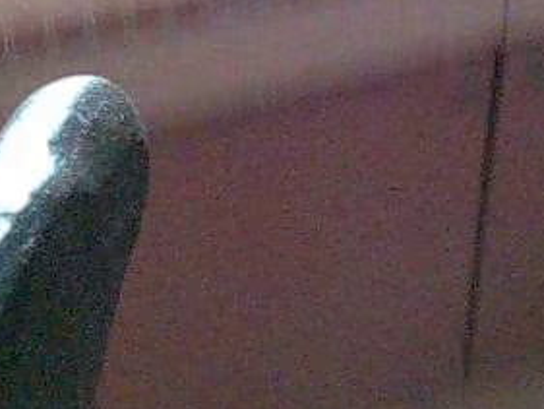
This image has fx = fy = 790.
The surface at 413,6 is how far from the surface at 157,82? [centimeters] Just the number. 14.2
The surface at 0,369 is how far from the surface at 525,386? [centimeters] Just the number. 88.0
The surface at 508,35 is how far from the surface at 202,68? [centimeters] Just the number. 22.1
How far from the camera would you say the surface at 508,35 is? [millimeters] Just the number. 507
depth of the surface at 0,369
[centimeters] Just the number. 6.6
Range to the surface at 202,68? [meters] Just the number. 0.411
